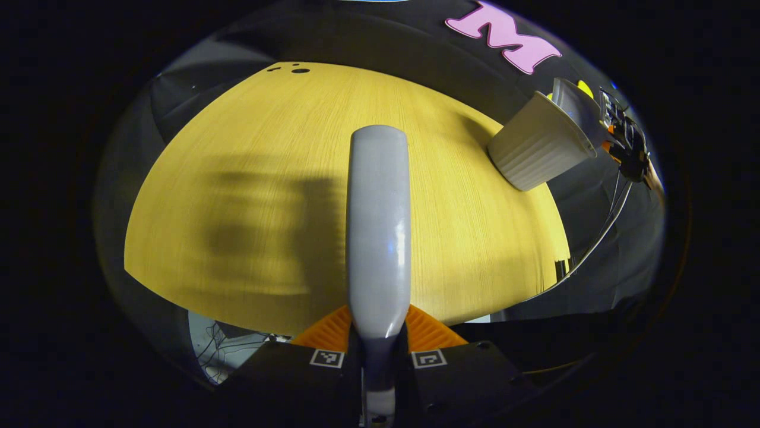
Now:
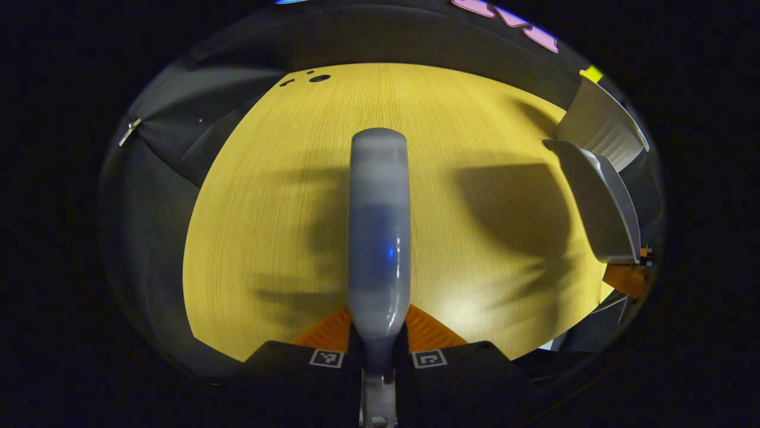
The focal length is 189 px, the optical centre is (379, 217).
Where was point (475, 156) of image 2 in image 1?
hidden
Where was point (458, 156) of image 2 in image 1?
hidden
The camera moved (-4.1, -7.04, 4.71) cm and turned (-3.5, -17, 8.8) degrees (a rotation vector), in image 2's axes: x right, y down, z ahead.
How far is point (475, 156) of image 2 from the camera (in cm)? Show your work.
In image 1: hidden, so can't triangulate
Depth ≈ 20.9 cm
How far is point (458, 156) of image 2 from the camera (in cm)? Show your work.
In image 1: hidden, so can't triangulate
Depth ≈ 20.9 cm
